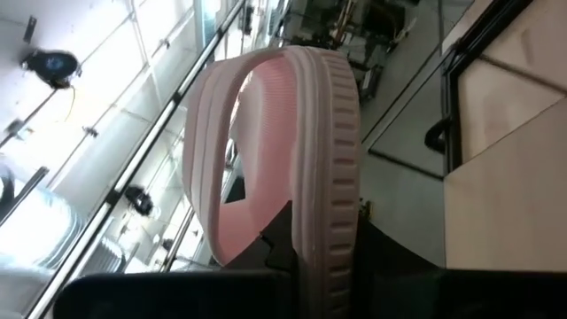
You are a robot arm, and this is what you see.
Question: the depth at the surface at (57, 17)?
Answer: Depth: 216.7 centimetres.

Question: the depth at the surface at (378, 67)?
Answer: Depth: 438.4 centimetres.

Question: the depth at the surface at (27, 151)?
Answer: Depth: 230.9 centimetres.

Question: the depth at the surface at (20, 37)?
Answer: Depth: 198.6 centimetres.

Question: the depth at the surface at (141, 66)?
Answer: Depth: 325.6 centimetres.

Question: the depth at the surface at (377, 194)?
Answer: Depth: 312.3 centimetres.

